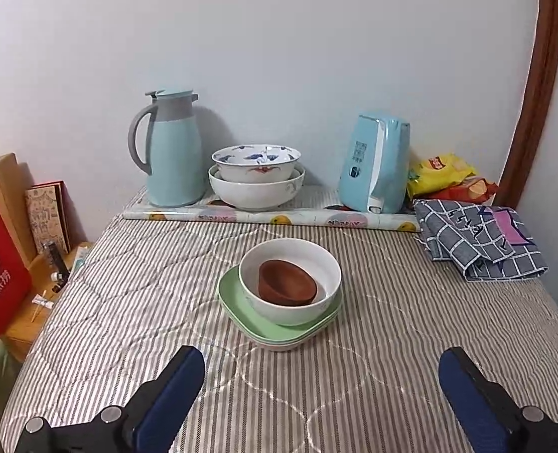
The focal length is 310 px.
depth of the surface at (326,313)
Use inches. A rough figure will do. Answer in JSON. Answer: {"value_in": 14}
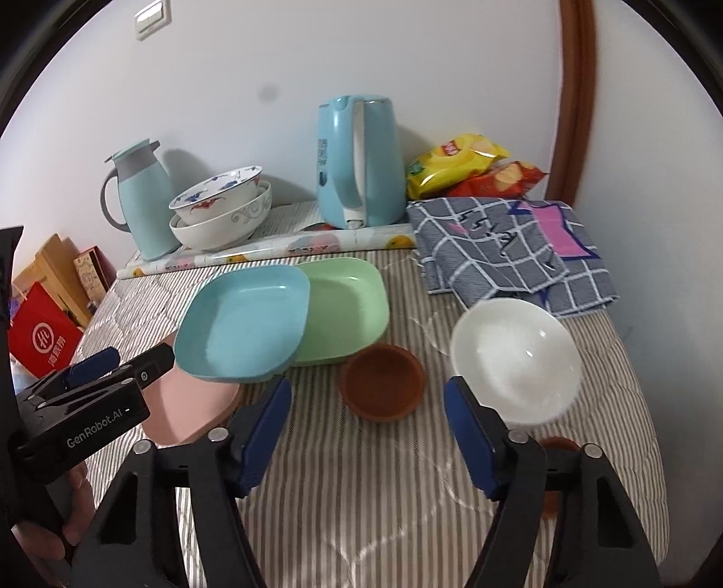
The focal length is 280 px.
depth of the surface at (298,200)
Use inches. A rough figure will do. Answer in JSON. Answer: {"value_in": 21}
